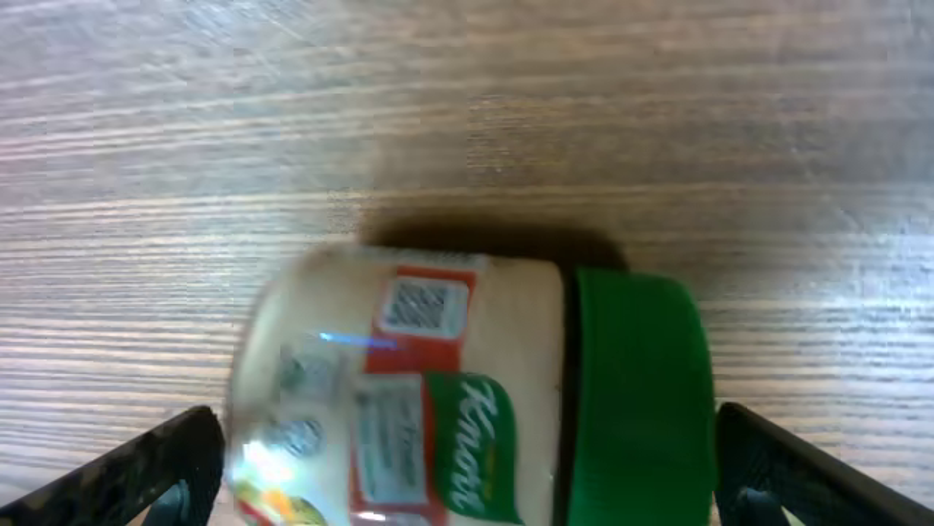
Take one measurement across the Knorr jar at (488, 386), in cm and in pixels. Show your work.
Physical size ≈ 8.7 cm
Endpoints: (231, 386), (709, 386)
Size in pixels = 709 − 231 = 478 px
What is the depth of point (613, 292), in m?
0.094
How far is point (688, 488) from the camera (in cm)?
7.9
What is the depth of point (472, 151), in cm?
10.9
